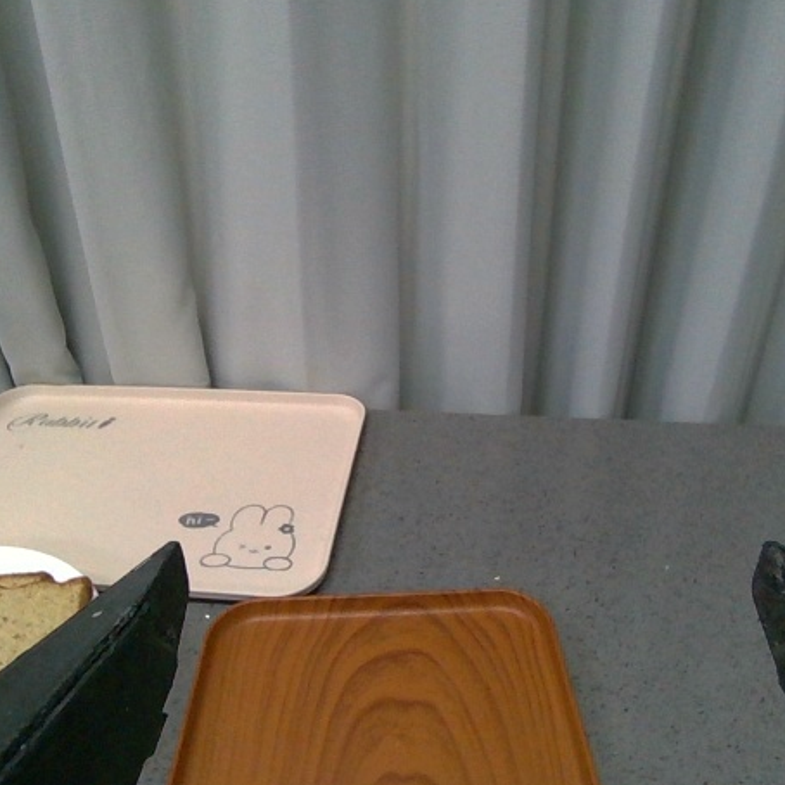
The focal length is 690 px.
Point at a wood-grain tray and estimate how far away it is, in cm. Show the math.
Pixel: (424, 699)
Opposite edges: (191, 700), (573, 700)
Size in pixels = 573 - 191 = 382 px
Actual size: about 21.9 cm
Depth = focal length * actual size / size in pixels = 690 * 21.9 / 382 = 39.6 cm
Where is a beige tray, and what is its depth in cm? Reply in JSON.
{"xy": [82, 474], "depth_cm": 59.4}
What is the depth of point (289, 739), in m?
0.379
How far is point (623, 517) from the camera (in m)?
0.544
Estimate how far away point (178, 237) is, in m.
0.609
